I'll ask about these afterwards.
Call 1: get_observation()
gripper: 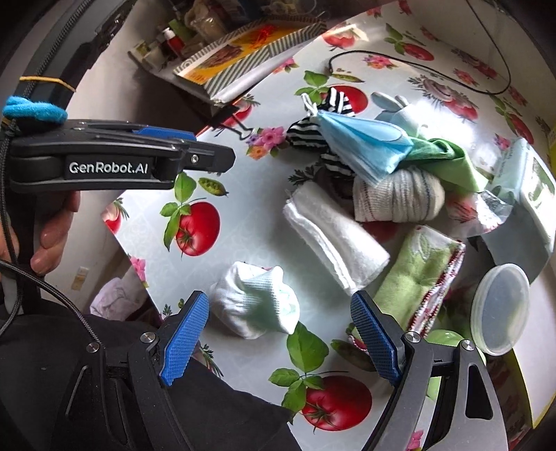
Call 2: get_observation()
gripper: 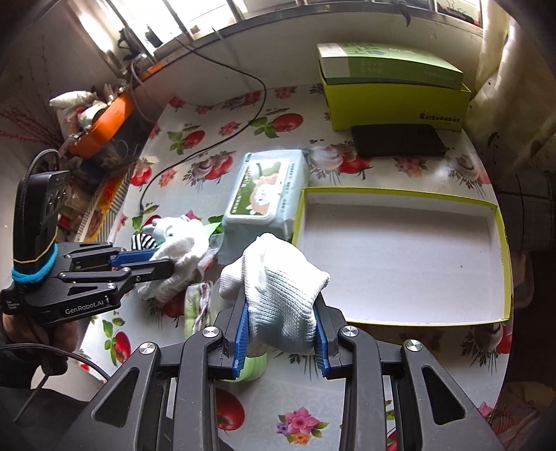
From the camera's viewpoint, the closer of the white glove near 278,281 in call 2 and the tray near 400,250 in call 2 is the white glove.
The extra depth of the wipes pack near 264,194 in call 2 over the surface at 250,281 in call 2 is 129 millimetres.
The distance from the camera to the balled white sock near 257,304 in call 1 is 161 millimetres.
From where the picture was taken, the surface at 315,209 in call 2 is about 286 millimetres away.
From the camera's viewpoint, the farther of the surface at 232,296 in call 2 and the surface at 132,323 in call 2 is the surface at 132,323 in call 2.
